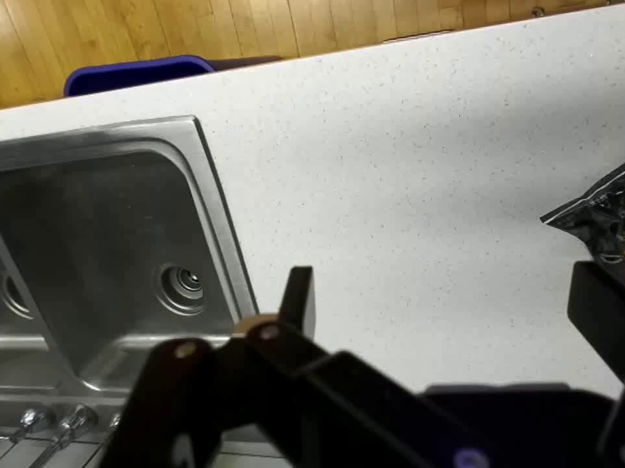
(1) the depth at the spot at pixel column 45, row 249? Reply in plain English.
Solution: From where the picture was taken, the spot at pixel column 45, row 249 is about 85.3 cm away.
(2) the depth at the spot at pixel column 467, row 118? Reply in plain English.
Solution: From where the picture was taken, the spot at pixel column 467, row 118 is about 49.8 cm away.
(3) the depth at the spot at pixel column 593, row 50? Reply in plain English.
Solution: From where the picture was taken, the spot at pixel column 593, row 50 is about 43.5 cm away.
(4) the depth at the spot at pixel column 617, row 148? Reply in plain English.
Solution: From where the picture was taken, the spot at pixel column 617, row 148 is about 46.5 cm away.
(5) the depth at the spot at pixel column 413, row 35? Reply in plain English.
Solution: From where the picture was taken, the spot at pixel column 413, row 35 is about 129.2 cm away.
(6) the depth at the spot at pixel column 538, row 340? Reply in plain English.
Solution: From where the picture was taken, the spot at pixel column 538, row 340 is about 58.9 cm away.
